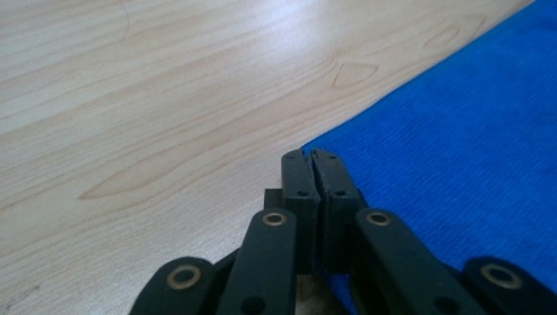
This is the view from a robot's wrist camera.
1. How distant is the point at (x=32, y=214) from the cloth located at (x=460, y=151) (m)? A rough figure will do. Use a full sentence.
The distance separating the cloth located at (x=460, y=151) and the point at (x=32, y=214) is roughly 0.17 m.
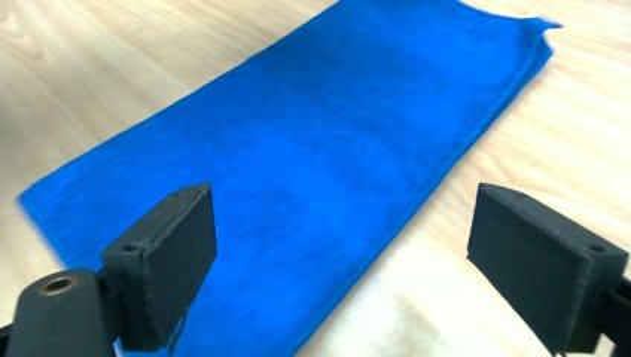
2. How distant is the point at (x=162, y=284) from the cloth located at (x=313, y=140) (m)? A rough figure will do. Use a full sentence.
The distance separating the cloth located at (x=313, y=140) and the point at (x=162, y=284) is roughly 0.13 m.
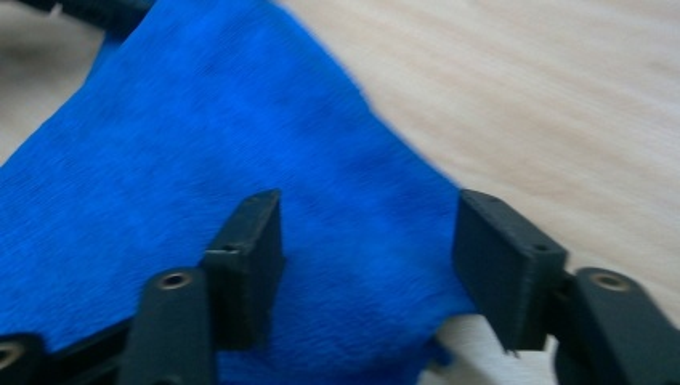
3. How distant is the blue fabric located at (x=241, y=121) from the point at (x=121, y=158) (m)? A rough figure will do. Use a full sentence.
The distance separating the point at (x=121, y=158) and the blue fabric located at (x=241, y=121) is roughly 0.05 m.
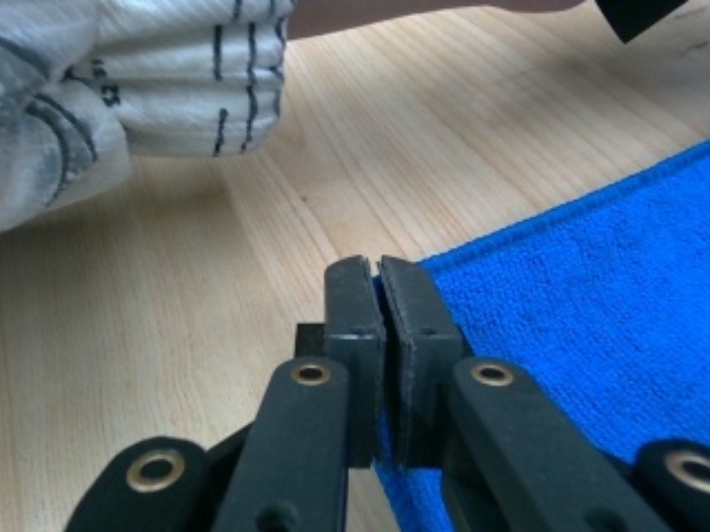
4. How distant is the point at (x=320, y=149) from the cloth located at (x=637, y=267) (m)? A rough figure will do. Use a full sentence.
The distance separating the cloth located at (x=637, y=267) and the point at (x=320, y=149) is roughly 0.12 m.
